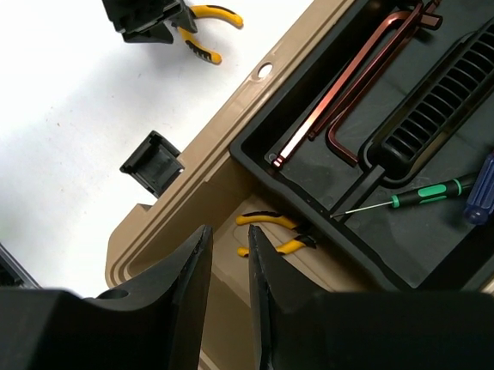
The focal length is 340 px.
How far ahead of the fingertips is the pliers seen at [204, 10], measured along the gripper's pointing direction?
Around 42.3 cm to go.
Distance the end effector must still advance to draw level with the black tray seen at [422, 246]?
Roughly 6.0 cm.
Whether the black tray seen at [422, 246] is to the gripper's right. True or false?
true
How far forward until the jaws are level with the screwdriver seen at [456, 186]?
Roughly 8.6 cm ahead of the tips.
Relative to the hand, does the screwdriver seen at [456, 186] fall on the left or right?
Should be right.
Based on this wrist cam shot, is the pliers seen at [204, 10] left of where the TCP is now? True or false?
true
